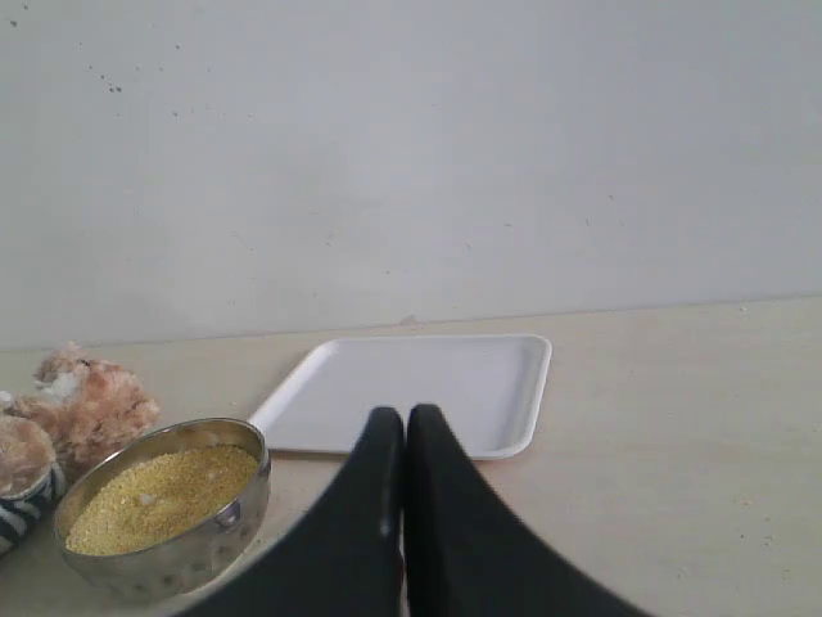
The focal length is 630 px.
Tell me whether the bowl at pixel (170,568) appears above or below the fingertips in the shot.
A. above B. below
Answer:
B
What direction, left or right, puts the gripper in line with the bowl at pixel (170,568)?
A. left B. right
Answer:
A
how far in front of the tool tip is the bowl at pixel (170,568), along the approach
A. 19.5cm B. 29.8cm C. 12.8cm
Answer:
A
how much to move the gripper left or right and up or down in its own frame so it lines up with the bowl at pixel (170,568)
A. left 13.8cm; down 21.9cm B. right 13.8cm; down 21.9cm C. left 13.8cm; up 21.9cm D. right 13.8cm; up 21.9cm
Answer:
A
